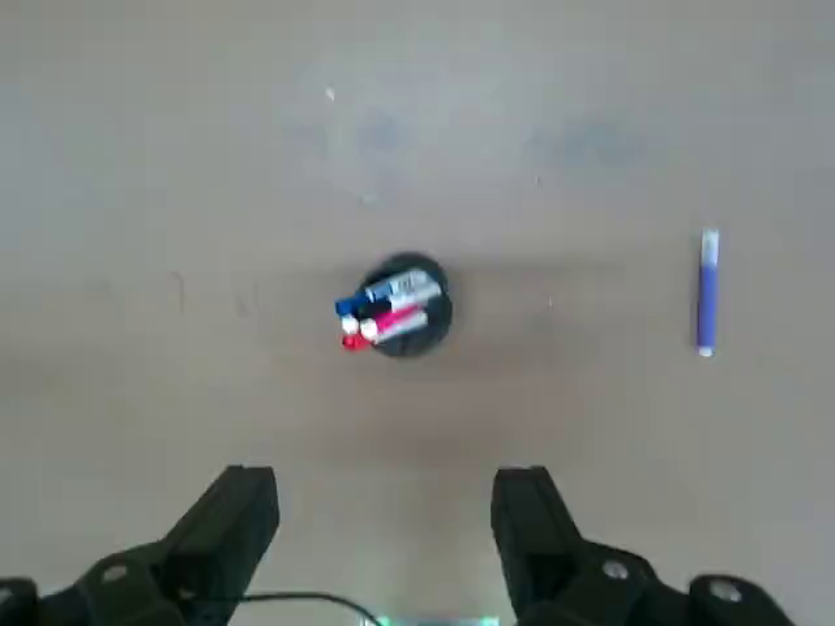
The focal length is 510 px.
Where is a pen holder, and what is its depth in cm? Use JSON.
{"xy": [407, 311], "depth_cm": 47.9}
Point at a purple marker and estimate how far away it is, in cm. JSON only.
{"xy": [707, 292], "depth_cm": 53.3}
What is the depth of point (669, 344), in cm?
55.4
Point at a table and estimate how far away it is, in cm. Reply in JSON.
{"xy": [158, 168], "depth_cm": 53.1}
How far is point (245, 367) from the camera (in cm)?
58.5
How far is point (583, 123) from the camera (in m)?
0.500
